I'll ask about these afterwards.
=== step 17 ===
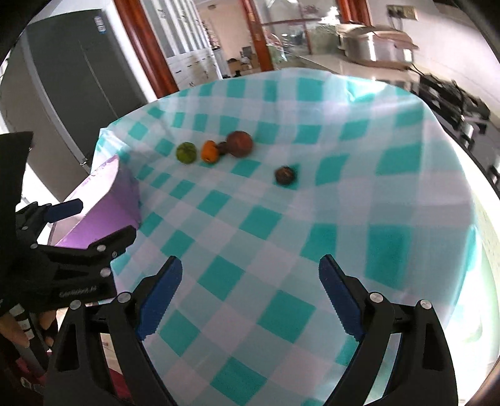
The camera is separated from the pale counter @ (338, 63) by 0.665 meters.
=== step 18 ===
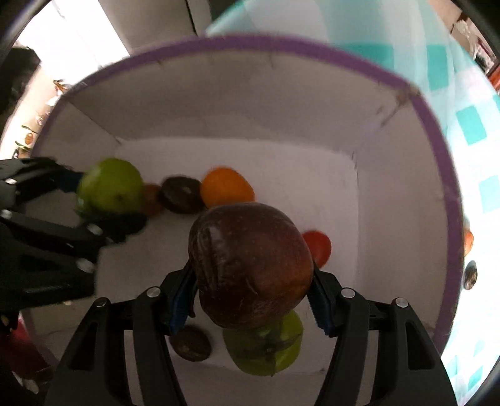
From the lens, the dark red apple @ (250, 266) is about 0.071 meters away.
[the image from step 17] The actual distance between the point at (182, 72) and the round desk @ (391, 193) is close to 1.979 meters.
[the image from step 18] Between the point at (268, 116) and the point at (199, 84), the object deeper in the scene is the point at (268, 116).
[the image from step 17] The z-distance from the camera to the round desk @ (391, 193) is 0.155 meters.
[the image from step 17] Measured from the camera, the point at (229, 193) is 0.388 meters away.
